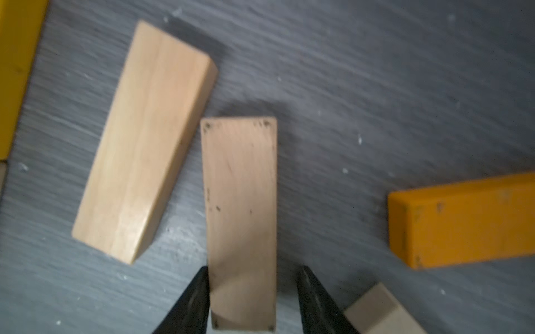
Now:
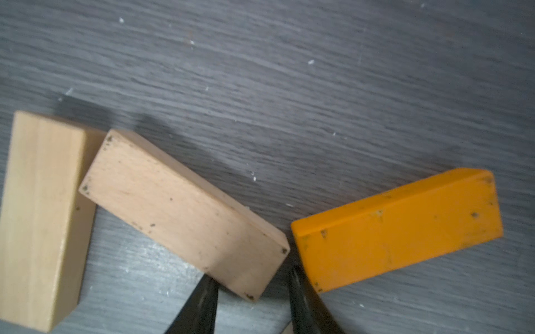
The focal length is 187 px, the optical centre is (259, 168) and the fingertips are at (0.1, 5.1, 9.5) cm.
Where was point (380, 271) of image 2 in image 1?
[489, 257]
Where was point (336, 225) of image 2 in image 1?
[455, 200]
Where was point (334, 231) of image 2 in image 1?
[451, 205]
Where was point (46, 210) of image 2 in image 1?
[151, 137]
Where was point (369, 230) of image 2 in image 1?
[490, 211]
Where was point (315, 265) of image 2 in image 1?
[421, 238]
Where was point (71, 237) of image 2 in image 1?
[169, 171]
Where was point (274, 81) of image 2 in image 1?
[406, 34]
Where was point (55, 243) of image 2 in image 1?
[156, 175]
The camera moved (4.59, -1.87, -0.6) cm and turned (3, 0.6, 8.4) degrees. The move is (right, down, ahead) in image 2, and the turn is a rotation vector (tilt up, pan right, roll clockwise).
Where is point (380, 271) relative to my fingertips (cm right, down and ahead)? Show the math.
In image 1: (489, 257)
Lens distortion: small
Without the rotation = (489, 257) rotated by (-3, -0.6, -8.4) degrees = (500, 233)
Shift in x = 500 − 380 = 120 px
Pixels from centre = 500 − 259 = 241 px
Depth = (focal length × move right − pixels from centre × move ahead) ÷ shift = (187 × 4.59 − 241 × (-0.6)) ÷ 120 = (858.33 − (-144.6)) ÷ 120 = 1002.93 ÷ 120 = 8.4 cm
Right of the camera ≈ 5.4 cm
Down from the camera ≈ 4.3 cm
Offset = (right, down, depth) − fingertips = (5.4, 4.3, 8.4) − (0.1, 5.1, 9.5) = (5.3, -0.8, -1.1) cm
If I closed now, would that point be between the fingertips? no
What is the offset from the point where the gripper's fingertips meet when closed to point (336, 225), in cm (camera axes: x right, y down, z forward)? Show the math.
In image 1: (455, 200)
Lens distortion: small
Without the rotation = (455, 200) rotated by (-3, -0.6, -8.4) degrees = (455, 181)
Shift in x = 455 − 336 = 119 px
Pixels from centre = 455 − 259 = 196 px
Depth = (focal length × move right − pixels from centre × move ahead) ÷ shift = (187 × 4.59 − 196 × (-0.6)) ÷ 119 = (858.33 − (-117.6)) ÷ 119 = 975.93 ÷ 119 = 8.2 cm
Right of the camera = (x − centre x) × depth ÷ focal length = (336 − 259) × 8.2 ÷ 187 = 3.4 cm
Down from the camera = (y − centre y) × depth ÷ focal length = (225 − 168) × 8.2 ÷ 187 = 2.5 cm
Offset = (right, down, depth) − fingertips = (3.4, 2.5, 8.2) − (0.1, 5.1, 9.5) = (3.3, -2.6, -1.3) cm
If I closed now, would that point be between the fingertips? no
